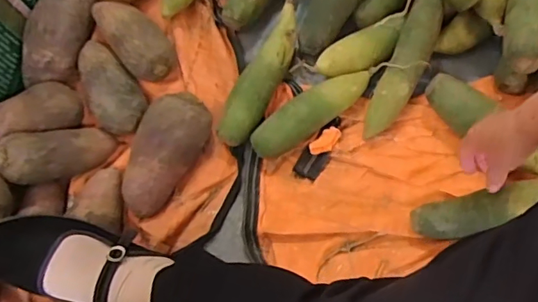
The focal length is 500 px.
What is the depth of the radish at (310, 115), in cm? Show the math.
Endpoints: (256, 154), (368, 70)
Actual span: about 19.2 cm
Span in pixels = sqrt((368 - 256)^2 + (154 - 70)^2) = 140 px
Distance = focal length * actual span / span in pixels = 500 * 19.2 / 140 = 68.6 cm
